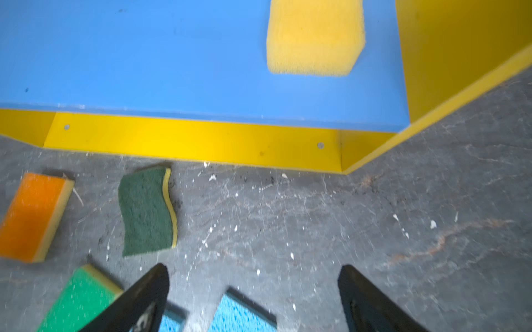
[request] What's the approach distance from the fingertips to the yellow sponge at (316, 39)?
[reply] 10 centimeters.
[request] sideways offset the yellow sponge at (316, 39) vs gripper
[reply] 4 centimeters to the right.
